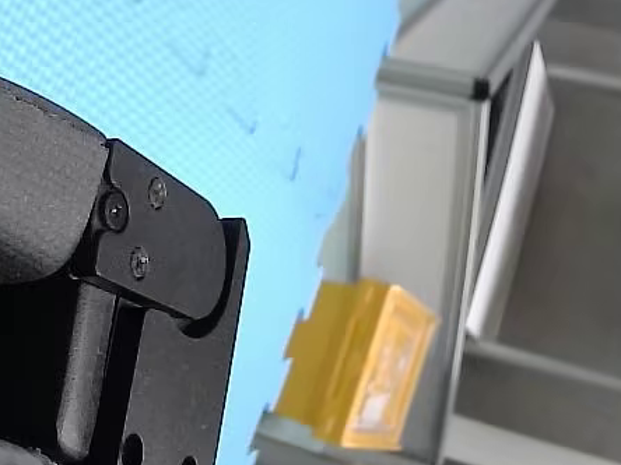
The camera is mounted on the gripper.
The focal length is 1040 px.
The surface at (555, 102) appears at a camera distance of 226.9cm.
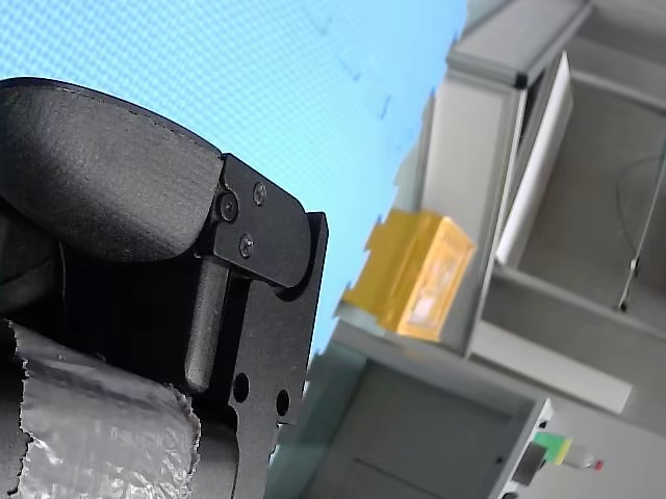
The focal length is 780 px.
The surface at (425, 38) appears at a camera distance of 44.7cm.
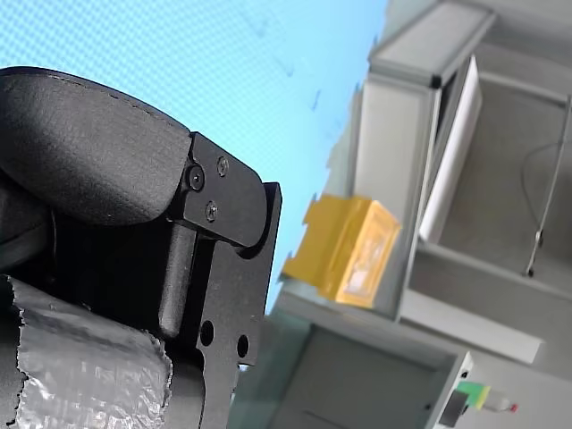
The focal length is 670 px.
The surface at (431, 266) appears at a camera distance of 223.5cm.
